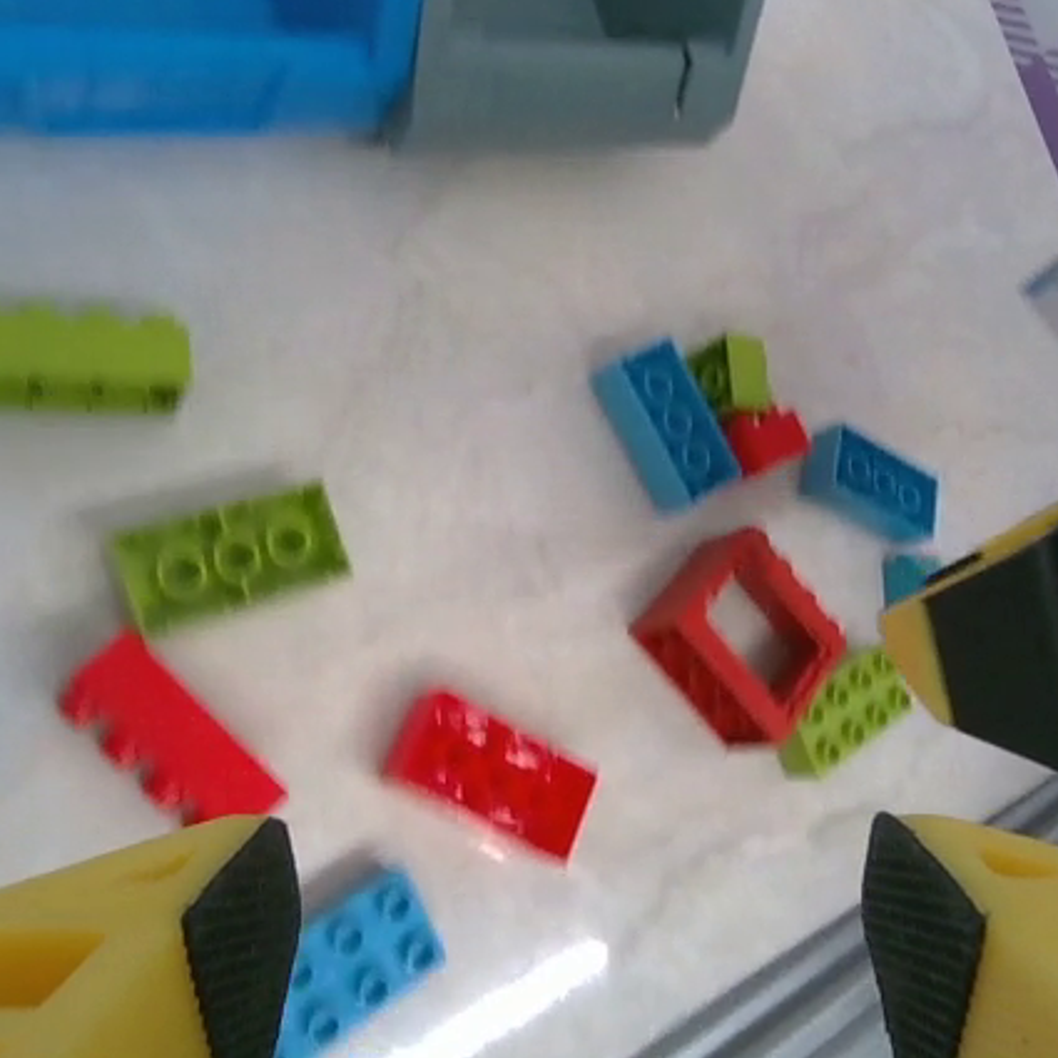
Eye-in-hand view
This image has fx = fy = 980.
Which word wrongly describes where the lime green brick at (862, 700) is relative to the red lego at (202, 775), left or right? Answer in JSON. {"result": "left"}
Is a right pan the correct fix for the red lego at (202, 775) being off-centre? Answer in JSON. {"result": "no"}
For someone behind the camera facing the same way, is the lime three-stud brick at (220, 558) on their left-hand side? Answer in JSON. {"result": "yes"}
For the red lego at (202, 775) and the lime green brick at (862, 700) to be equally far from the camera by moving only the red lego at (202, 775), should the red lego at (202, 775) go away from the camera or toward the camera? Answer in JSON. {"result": "away from the camera"}
